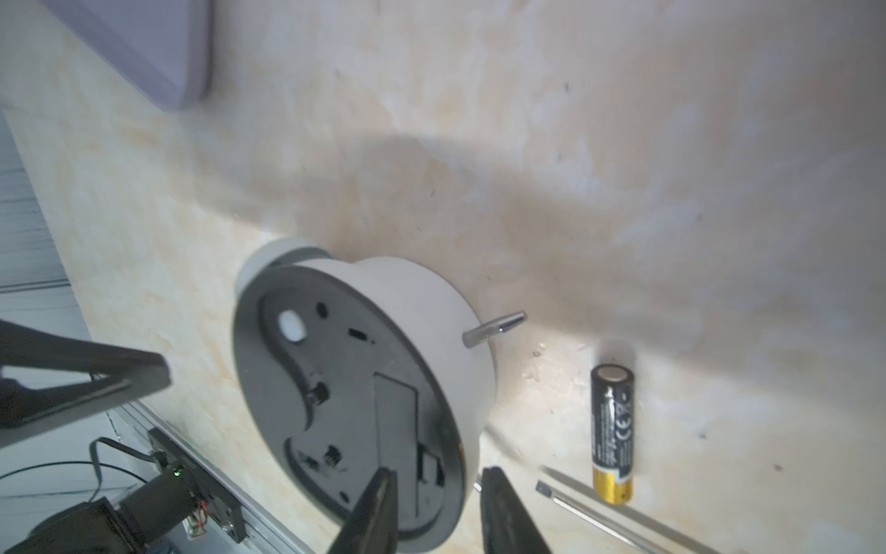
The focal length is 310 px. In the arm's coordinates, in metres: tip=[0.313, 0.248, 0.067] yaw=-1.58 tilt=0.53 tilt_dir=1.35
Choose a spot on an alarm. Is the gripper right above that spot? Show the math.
Alarm: pixel (365, 397)
Spot straight below the gripper: (442, 467)
Gap right in the image ≈ -0.030 m
Gap up in the image ≈ 0.014 m
Image right, in the arm's axes = (cos(yaw), sin(yaw)) = (cos(-1.58), sin(-1.58)) = (-0.009, -1.000)
Image up, in the arm's axes = (-sin(yaw), cos(yaw)) = (1.000, -0.009)
Move = gap right × image right + gap up × image up = -0.030 × (-0.009, -1.000) + 0.014 × (1.000, -0.009) = (0.014, 0.030) m
Target = tip + move = (0.313, 0.248) + (0.014, 0.030) = (0.327, 0.278) m
Length of the move = √(0.014² + 0.030²) = 0.033 m
Lined up (within 0.02 m)? 0.033 ≥ 0.02, so no
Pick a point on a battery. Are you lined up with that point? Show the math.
Battery: pixel (613, 431)
Spot straight below the gripper: (442, 467)
Gap right in the image ≈ 0.045 m
Gap up in the image ≈ -0.001 m
Image right, in the arm's axes = (cos(yaw), sin(yaw)) = (cos(-1.58), sin(-1.58)) = (-0.009, -1.000)
Image up, in the arm's axes = (-sin(yaw), cos(yaw)) = (1.000, -0.009)
Move = gap right × image right + gap up × image up = 0.045 × (-0.009, -1.000) + (-0.001) × (1.000, -0.009) = (-0.001, -0.045) m
Target = tip + move = (0.313, 0.248) + (-0.001, -0.045) = (0.312, 0.203) m
Length of the move = √((-0.001)² + (-0.045)²) = 0.045 m
Lined up (within 0.02 m)? 0.045 ≥ 0.02, so no
